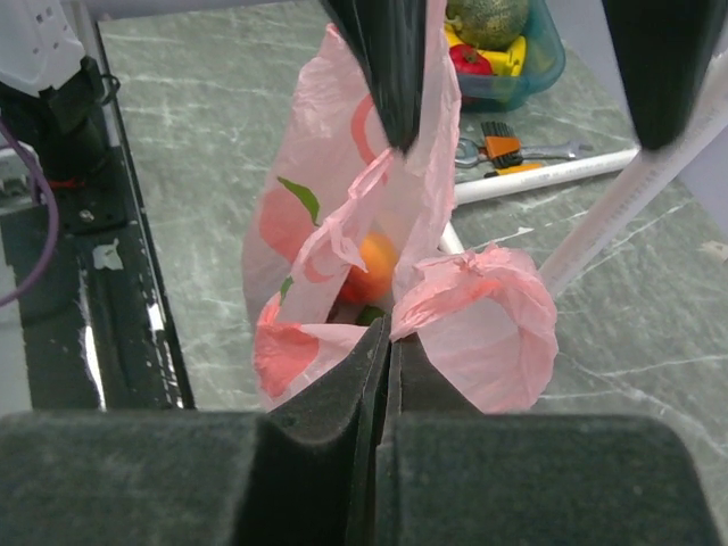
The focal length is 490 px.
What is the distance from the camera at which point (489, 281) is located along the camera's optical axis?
0.132m

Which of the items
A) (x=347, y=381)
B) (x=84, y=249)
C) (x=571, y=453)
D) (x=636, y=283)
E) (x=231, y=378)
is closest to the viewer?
(x=571, y=453)

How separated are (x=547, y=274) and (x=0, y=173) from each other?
1.908 ft

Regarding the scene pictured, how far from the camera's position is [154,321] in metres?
0.512

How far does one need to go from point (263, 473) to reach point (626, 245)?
0.681m

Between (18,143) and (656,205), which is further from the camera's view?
(656,205)

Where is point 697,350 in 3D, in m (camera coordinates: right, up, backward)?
(0.399, -0.093, -0.550)

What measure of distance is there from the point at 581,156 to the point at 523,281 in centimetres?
63.3

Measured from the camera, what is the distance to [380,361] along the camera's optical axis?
109 millimetres

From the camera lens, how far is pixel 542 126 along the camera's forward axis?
0.706 meters

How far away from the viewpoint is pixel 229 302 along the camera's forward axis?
0.531 metres

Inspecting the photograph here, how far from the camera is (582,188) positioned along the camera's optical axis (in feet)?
2.153

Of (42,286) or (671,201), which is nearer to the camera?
(42,286)

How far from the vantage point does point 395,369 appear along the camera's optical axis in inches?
4.05

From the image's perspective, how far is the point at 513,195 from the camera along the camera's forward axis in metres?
0.637

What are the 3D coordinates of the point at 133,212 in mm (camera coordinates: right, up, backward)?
(-252, 67, -569)

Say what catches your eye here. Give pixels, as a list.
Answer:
- orange fruit (375,265)

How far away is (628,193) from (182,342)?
42.1cm
